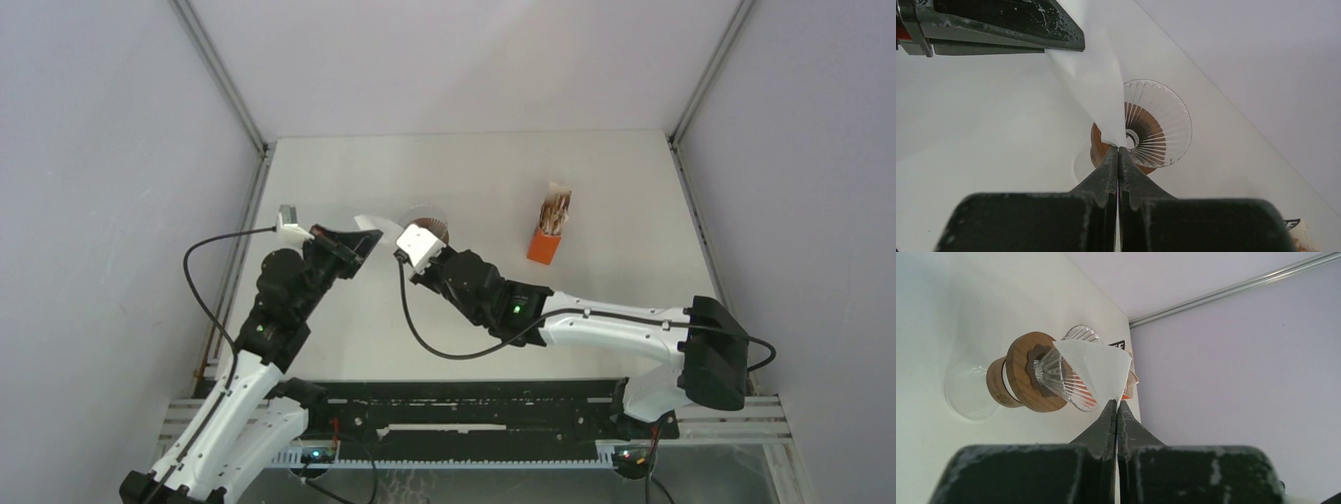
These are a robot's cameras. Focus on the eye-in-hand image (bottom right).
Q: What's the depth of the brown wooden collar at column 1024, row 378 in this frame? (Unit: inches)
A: 9.5
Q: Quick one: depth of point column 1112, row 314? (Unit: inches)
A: 34.0
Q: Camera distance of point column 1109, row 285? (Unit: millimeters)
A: 803
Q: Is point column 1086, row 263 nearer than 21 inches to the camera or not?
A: nope
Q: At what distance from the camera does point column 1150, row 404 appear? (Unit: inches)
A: 37.3
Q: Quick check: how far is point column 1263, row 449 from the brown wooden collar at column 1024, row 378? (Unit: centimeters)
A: 79.7
